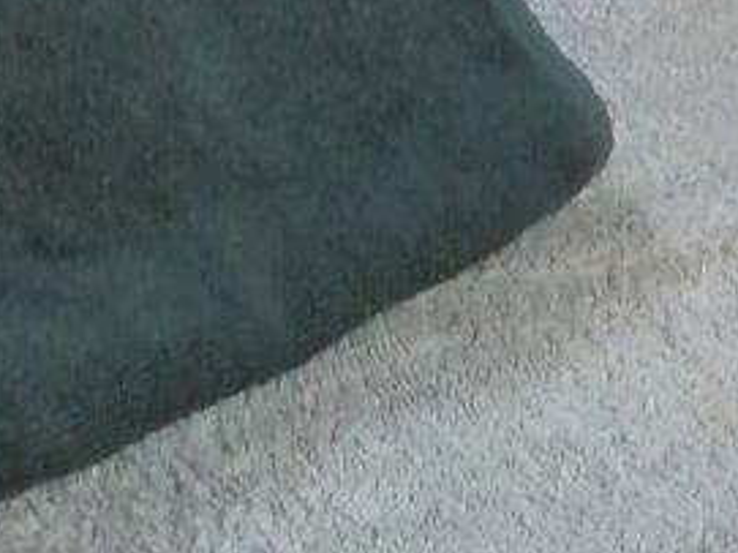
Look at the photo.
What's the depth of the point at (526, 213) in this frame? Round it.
Approximately 41cm.
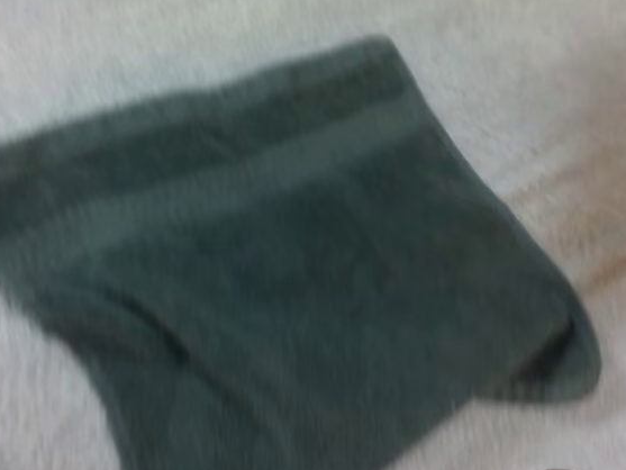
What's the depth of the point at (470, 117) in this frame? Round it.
Approximately 43cm.
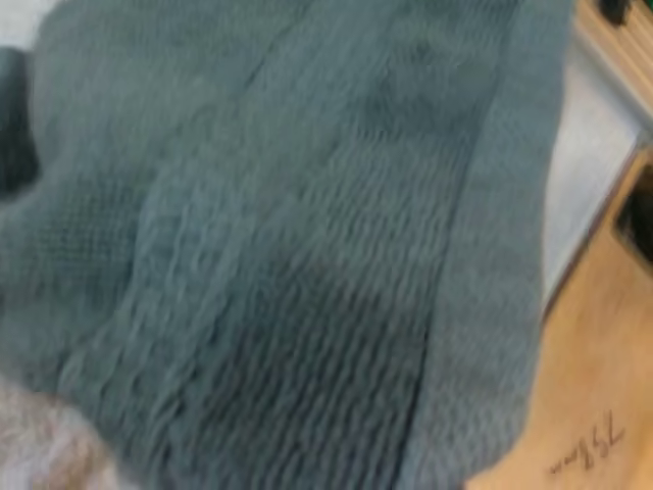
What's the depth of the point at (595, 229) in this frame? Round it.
Approximately 39cm.
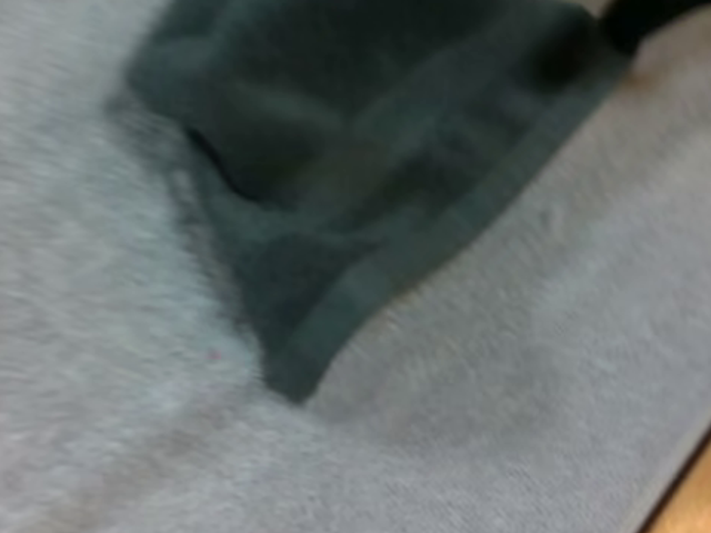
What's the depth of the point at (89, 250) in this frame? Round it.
Approximately 33cm.
